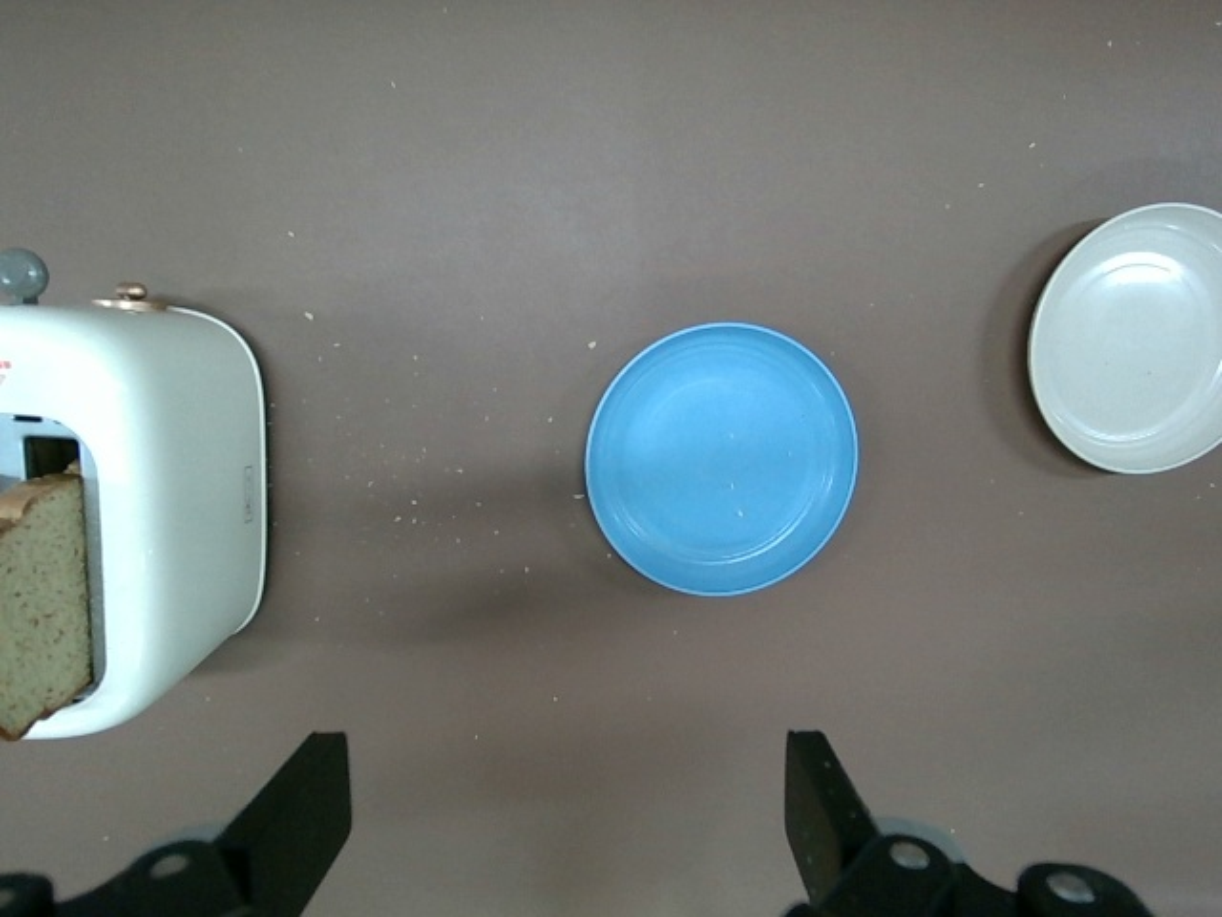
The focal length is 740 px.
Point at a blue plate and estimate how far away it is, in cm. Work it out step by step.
Pixel: (724, 459)
Edges: (585, 460), (858, 460)
Span in the image = 858 − 585 = 273 px
Physical span ≈ 20.0 cm
Depth = focal length × physical span ÷ span in the image = 740 × 20.0 ÷ 273 = 54.2 cm
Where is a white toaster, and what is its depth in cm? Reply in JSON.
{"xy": [172, 478], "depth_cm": 38.6}
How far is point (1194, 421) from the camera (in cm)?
56.5
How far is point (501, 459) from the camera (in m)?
0.538
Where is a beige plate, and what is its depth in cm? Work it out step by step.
Pixel: (1137, 339)
Edges: (1124, 213), (1124, 472)
Span in the image = 472 − 213 = 259 px
Physical span ≈ 19.2 cm
Depth = focal length × physical span ÷ span in the image = 740 × 19.2 ÷ 259 = 54.9 cm
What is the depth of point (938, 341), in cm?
55.2
